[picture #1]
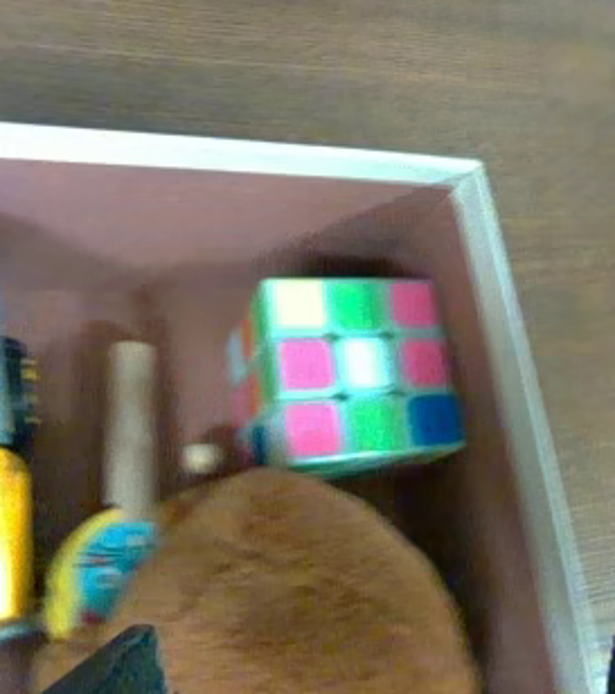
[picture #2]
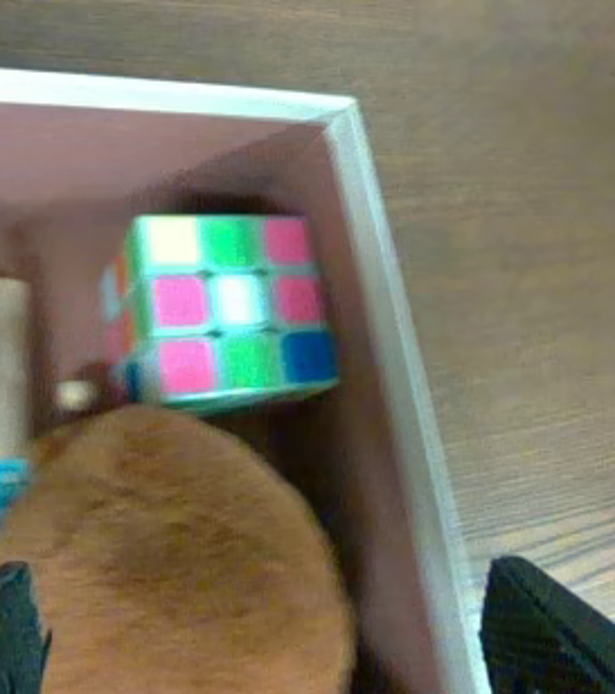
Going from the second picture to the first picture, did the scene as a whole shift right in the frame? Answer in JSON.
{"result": "yes"}

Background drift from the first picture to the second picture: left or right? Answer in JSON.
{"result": "left"}

